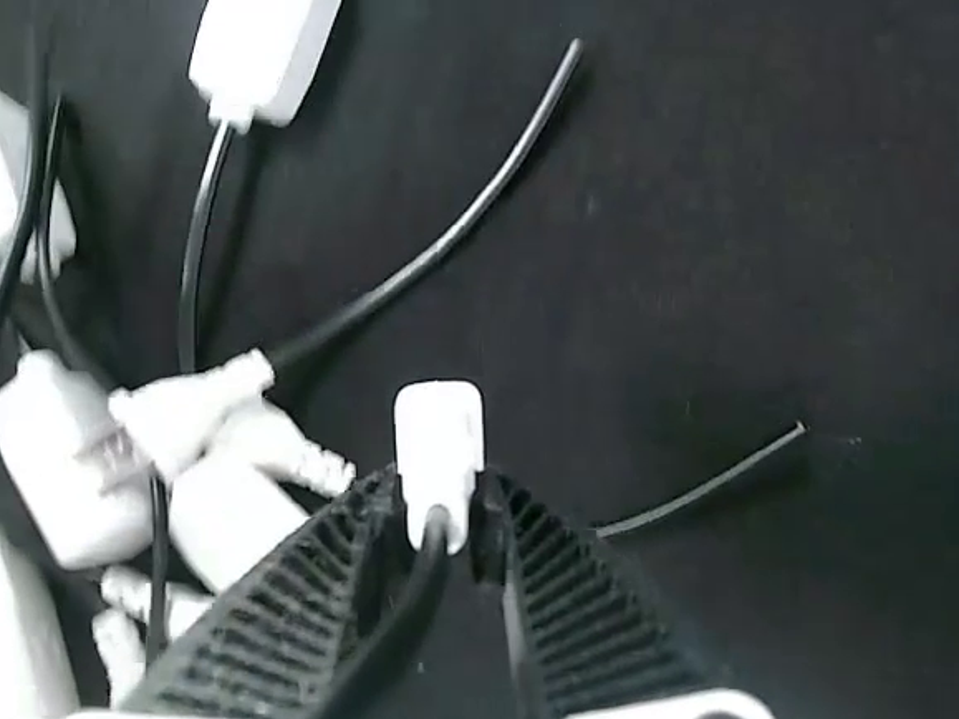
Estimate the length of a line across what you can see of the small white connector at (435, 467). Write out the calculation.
True span ~ 1.6 cm
Opposite edges: (396, 467), (484, 467)
Span in the image = 484 - 396 = 88 px
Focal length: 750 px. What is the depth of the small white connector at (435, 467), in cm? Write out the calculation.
Depth = focal length * true span / span in the image = 750 * 1.6 / 88 = 13.6 cm
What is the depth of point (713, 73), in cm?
22.2
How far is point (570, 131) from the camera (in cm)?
22.2
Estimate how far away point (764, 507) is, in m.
0.201
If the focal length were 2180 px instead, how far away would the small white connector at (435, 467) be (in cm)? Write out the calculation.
Depth = focal length * true span / span in the image = 2180 * 1.6 / 88 = 39.6 cm
